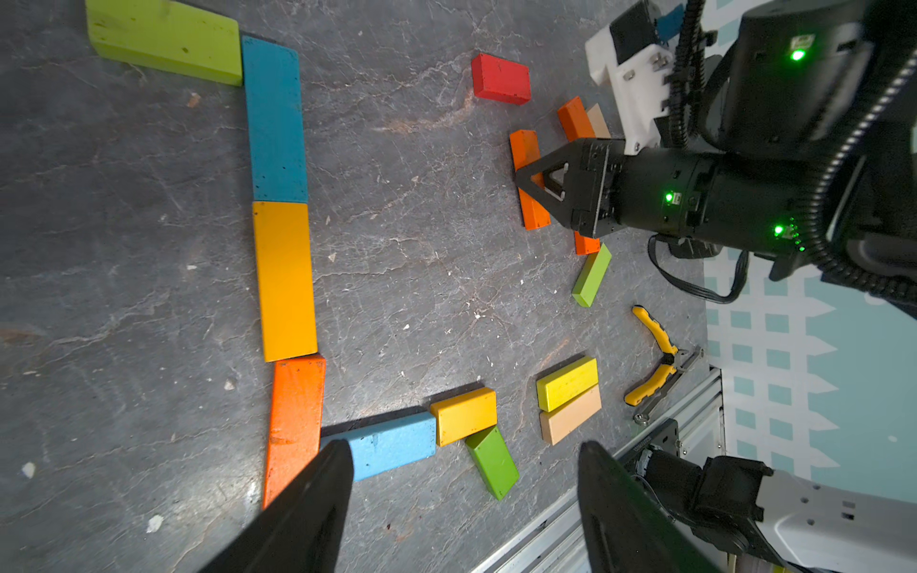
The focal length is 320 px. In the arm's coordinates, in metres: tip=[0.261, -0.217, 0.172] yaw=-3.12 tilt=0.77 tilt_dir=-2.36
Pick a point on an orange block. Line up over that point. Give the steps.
Orange block: pixel (294, 434)
Going straight down, the gripper lands at: (332, 362)
Offset right in the picture ≈ -0.025 m
Offset up in the picture ≈ -0.036 m
Picture right, in the arm's axes = (cos(yaw), sin(yaw)) = (cos(-3.12), sin(-3.12)) = (-1.000, -0.022)
Picture up, in the arm's axes = (-sin(yaw), cos(yaw)) = (0.022, -1.000)
Move = offset right × picture right + offset up × picture up = -0.025 × (-1.000, -0.022) + (-0.036) × (0.022, -1.000) = (0.024, 0.037) m
New position = tip + move = (0.261, -0.217) + (0.024, 0.037) = (0.285, -0.180) m
Length of the move = √(0.024² + 0.037²) = 0.044 m
Lined up to begin with (within 0.02 m)? 0.044 ≥ 0.02, so no
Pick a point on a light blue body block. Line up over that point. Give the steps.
Light blue body block: pixel (269, 60)
Going straight down, the gripper lands at: (332, 362)
Offset right in the picture ≈ -0.041 m
Offset up in the picture ≈ 0.177 m
Picture right, in the arm's axes = (cos(yaw), sin(yaw)) = (cos(-3.12), sin(-3.12)) = (-1.000, -0.022)
Picture up, in the arm's axes = (-sin(yaw), cos(yaw)) = (0.022, -1.000)
Move = offset right × picture right + offset up × picture up = -0.041 × (-1.000, -0.022) + 0.177 × (0.022, -1.000) = (0.045, -0.176) m
New position = tip + move = (0.261, -0.217) + (0.045, -0.176) = (0.306, -0.393) m
Length of the move = √(0.045² + (-0.176)²) = 0.182 m
Lined up to begin with (within 0.02 m)? 0.182 ≥ 0.02, so no
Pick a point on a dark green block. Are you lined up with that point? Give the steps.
Dark green block: pixel (485, 444)
Going straight down, the gripper lands at: (332, 362)
Offset right in the picture ≈ 0.125 m
Offset up in the picture ≈ -0.081 m
Picture right, in the arm's axes = (cos(yaw), sin(yaw)) = (cos(-3.12), sin(-3.12)) = (-1.000, -0.022)
Picture up, in the arm's axes = (-sin(yaw), cos(yaw)) = (0.022, -1.000)
Move = offset right × picture right + offset up × picture up = 0.125 × (-1.000, -0.022) + (-0.081) × (0.022, -1.000) = (-0.127, 0.078) m
New position = tip + move = (0.261, -0.217) + (-0.127, 0.078) = (0.134, -0.139) m
Length of the move = √((-0.127)² + 0.078²) = 0.149 m
Lined up (within 0.02 m)? 0.149 ≥ 0.02, so no
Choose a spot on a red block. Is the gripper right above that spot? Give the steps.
Red block: pixel (501, 76)
Going straight down, the gripper lands at: (332, 362)
Offset right in the picture ≈ 0.143 m
Offset up in the picture ≈ 0.232 m
Picture right, in the arm's axes = (cos(yaw), sin(yaw)) = (cos(-3.12), sin(-3.12)) = (-1.000, -0.022)
Picture up, in the arm's axes = (-sin(yaw), cos(yaw)) = (0.022, -1.000)
Move = offset right × picture right + offset up × picture up = 0.143 × (-1.000, -0.022) + 0.232 × (0.022, -1.000) = (-0.138, -0.235) m
New position = tip + move = (0.261, -0.217) + (-0.138, -0.235) = (0.123, -0.452) m
Length of the move = √((-0.138)² + (-0.235)²) = 0.273 m
Lined up (within 0.02 m)? 0.273 ≥ 0.02, so no
